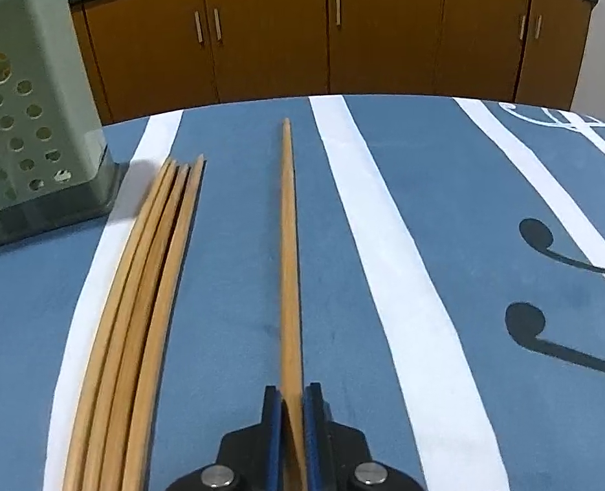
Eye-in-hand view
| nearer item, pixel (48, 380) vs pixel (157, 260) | pixel (48, 380) |
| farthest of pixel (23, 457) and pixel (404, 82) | pixel (404, 82) |
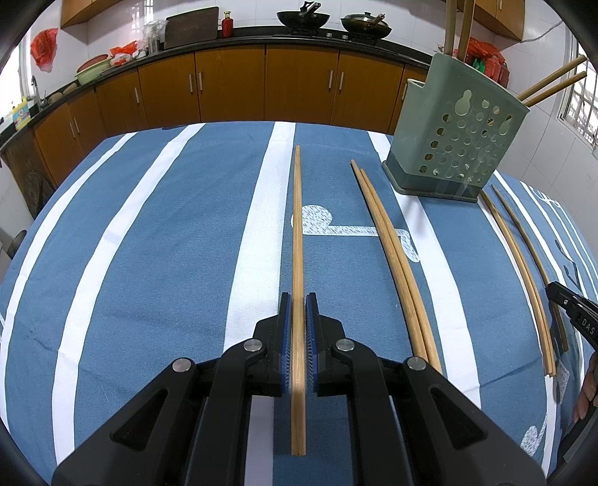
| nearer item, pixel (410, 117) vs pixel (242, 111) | pixel (410, 117) |
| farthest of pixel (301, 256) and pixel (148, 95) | pixel (148, 95) |
